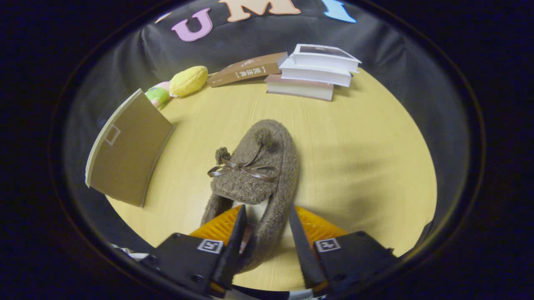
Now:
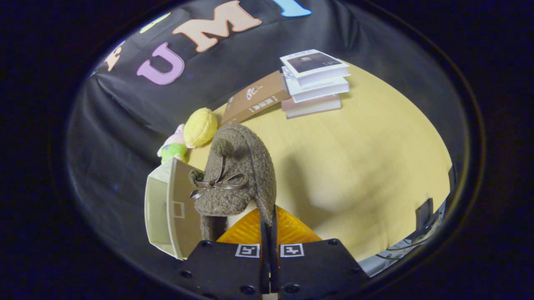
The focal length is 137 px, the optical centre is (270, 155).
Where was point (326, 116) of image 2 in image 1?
[306, 101]
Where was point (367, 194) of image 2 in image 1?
[306, 205]
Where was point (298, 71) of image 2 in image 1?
[301, 51]
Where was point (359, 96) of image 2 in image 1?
[359, 99]
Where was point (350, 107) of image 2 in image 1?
[342, 105]
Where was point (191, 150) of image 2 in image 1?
[172, 98]
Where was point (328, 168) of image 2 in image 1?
hidden
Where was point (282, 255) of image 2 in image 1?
on the gripper
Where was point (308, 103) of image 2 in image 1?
[293, 82]
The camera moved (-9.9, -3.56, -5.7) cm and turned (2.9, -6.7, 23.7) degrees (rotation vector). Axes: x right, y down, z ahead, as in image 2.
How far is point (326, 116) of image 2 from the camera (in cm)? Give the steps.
Match in image 1: (306, 101)
Lens distortion: too large to triangulate
Depth ≈ 33.9 cm
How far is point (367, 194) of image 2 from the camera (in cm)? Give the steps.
Match in image 1: (306, 205)
Lens distortion: too large to triangulate
Depth ≈ 21.4 cm
